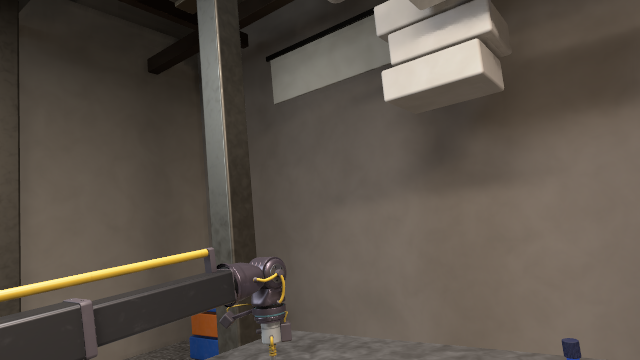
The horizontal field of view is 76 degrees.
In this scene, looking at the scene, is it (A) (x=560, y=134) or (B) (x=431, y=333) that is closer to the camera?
(A) (x=560, y=134)

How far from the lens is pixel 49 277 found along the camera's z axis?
399.1 centimetres

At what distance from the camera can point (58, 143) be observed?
4.233 m

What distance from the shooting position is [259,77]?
5051 mm

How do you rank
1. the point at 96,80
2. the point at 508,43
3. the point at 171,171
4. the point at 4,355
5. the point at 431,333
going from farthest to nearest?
the point at 171,171 > the point at 96,80 > the point at 431,333 > the point at 508,43 > the point at 4,355

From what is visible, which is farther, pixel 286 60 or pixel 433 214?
pixel 286 60

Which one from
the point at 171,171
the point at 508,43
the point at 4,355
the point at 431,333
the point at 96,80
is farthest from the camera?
the point at 171,171

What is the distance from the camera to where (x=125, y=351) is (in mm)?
4453

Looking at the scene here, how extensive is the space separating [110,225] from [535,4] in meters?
4.602

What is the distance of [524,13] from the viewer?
3.248 metres

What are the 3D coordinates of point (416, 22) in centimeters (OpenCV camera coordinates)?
(62.1, -101.3, 264.0)

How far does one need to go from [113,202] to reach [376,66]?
322.1cm

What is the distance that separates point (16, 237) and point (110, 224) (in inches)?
57.12

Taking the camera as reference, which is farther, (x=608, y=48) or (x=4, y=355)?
(x=608, y=48)

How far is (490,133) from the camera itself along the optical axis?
3370 millimetres

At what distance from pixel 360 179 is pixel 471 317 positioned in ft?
5.225

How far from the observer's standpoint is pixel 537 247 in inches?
123.21

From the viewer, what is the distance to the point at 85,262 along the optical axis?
4268 mm

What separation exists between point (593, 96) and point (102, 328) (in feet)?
11.082

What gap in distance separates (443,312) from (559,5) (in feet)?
8.571

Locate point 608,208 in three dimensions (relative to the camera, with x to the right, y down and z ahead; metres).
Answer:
(2.017, 0.199, 2.870)

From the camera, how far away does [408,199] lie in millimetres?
3789

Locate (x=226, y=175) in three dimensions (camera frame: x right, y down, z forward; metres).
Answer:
(-0.561, -0.027, 2.462)
